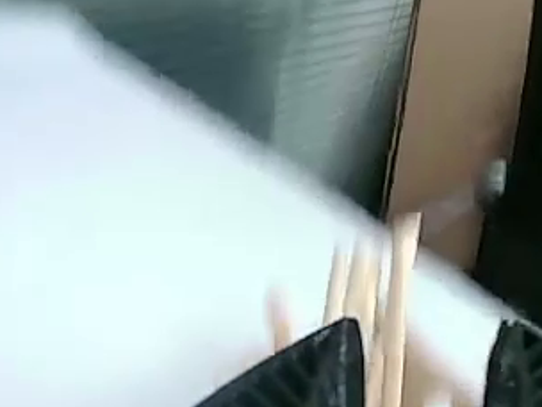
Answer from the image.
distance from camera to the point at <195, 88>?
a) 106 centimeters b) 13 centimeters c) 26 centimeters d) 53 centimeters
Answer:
a) 106 centimeters
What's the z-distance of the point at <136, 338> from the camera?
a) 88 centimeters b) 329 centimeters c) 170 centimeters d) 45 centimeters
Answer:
d) 45 centimeters
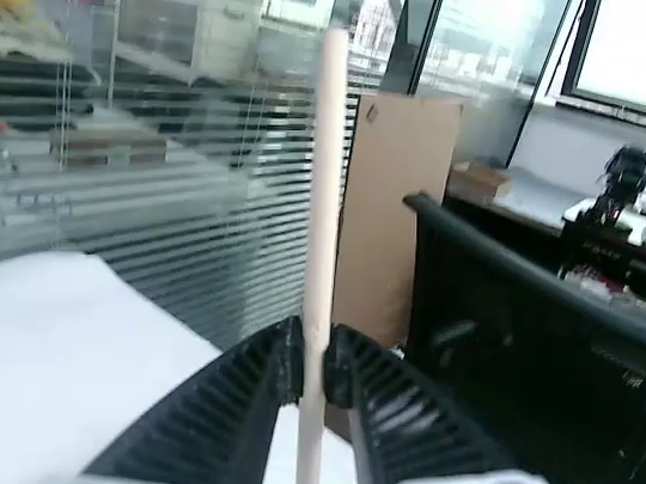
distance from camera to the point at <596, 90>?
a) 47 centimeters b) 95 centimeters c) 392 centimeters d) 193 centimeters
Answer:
d) 193 centimeters
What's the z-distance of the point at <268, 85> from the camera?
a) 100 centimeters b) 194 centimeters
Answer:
a) 100 centimeters
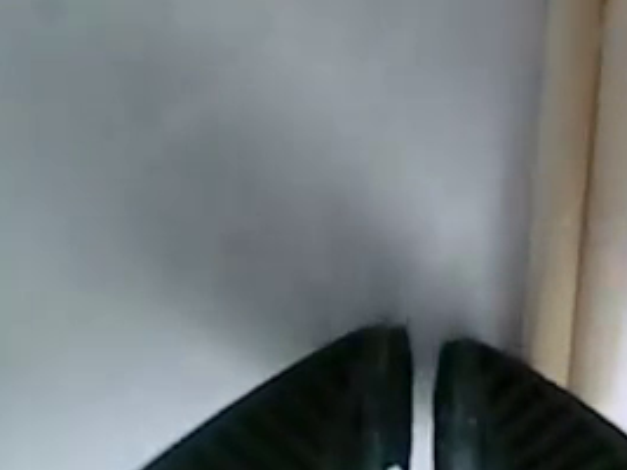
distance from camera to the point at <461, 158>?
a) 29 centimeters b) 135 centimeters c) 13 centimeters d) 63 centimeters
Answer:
c) 13 centimeters
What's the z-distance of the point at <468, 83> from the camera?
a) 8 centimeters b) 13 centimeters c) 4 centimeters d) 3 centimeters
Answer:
b) 13 centimeters
